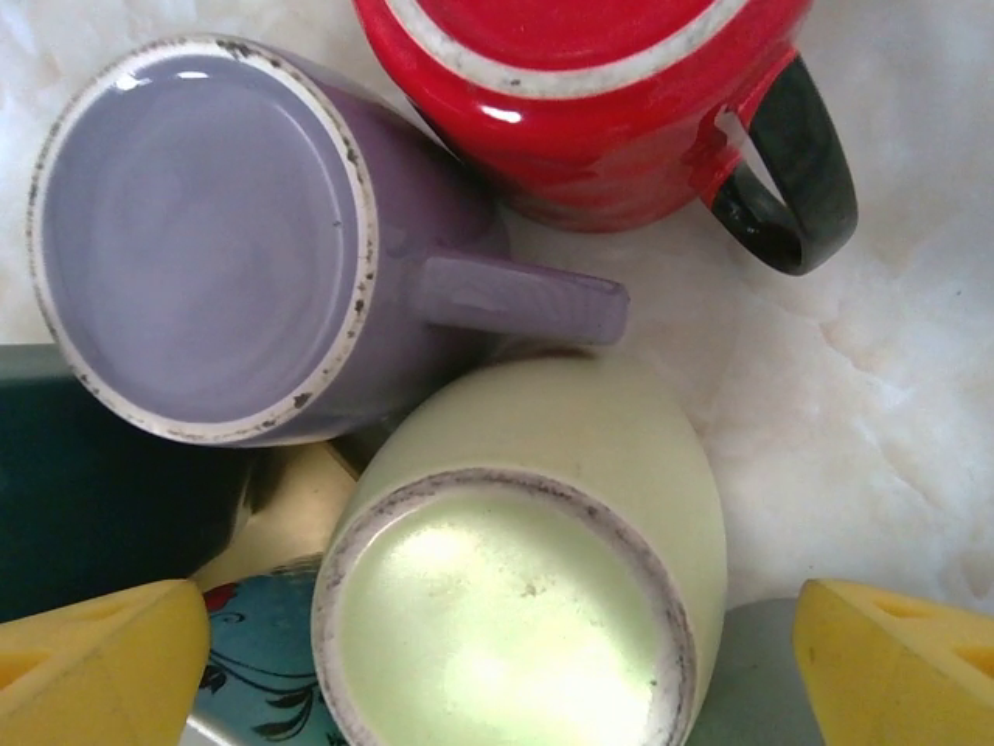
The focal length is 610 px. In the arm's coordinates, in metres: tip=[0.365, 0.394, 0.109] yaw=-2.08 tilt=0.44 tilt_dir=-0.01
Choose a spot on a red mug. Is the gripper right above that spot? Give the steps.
Red mug: at (587, 104)
Spot straight below the gripper: (501, 610)
Error right in the image: about 0.013 m
Error up in the image: about 0.078 m
Image right, in the arm's axes = (cos(yaw), sin(yaw)) = (cos(-2.08), sin(-2.08)) = (-0.487, -0.873)
Image up, in the arm's axes = (-sin(yaw), cos(yaw)) = (0.873, -0.487)
Move = error right * image right + error up * image up = 0.013 * (-0.487, -0.873) + 0.078 * (0.873, -0.487) = (0.062, -0.049) m
Goal = tip + move = (0.365, 0.394) + (0.062, -0.049) = (0.427, 0.345) m
Length of the move = sqrt(0.062^2 + (-0.049)^2) = 0.079 m
Lined up (within 0.02 m)? 0.079 >= 0.02, so no
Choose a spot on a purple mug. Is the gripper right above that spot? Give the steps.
Purple mug: at (267, 264)
Spot straight below the gripper: (501, 610)
Error right in the image: about -0.043 m
Error up in the image: about 0.055 m
Image right, in the arm's axes = (cos(yaw), sin(yaw)) = (cos(-2.08), sin(-2.08)) = (-0.487, -0.873)
Image up, in the arm's axes = (-sin(yaw), cos(yaw)) = (0.873, -0.487)
Move = error right * image right + error up * image up = -0.043 * (-0.487, -0.873) + 0.055 * (0.873, -0.487) = (0.069, 0.011) m
Goal = tip + move = (0.365, 0.394) + (0.069, 0.011) = (0.434, 0.405) m
Length of the move = sqrt(0.069^2 + 0.011^2) = 0.070 m
Lined up (within 0.02 m)? 0.070 >= 0.02, so no
